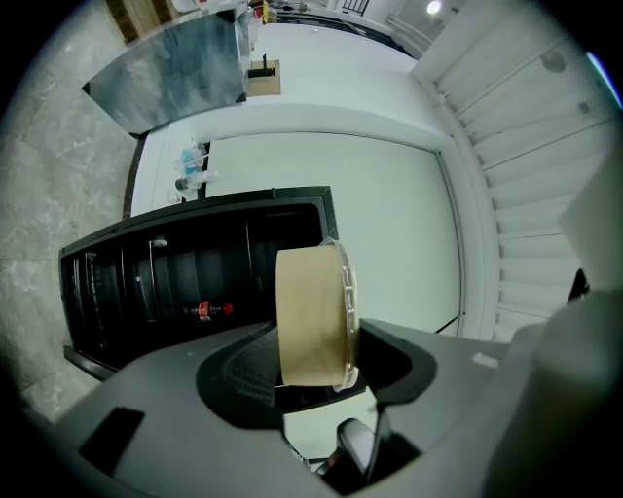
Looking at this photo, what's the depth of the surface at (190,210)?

22.7cm

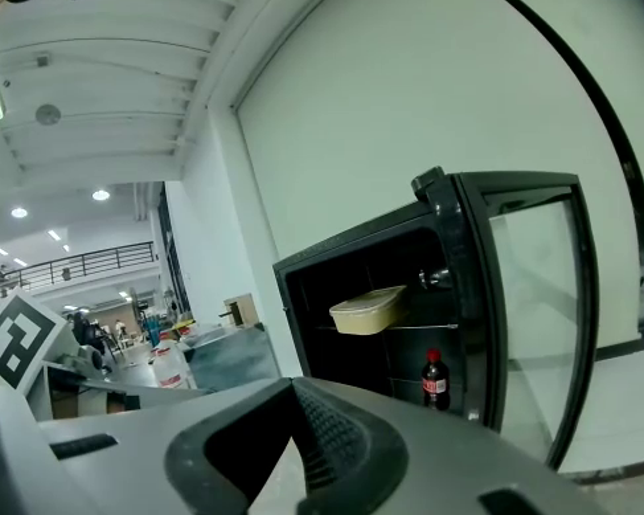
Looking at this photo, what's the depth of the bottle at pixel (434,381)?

37.8cm

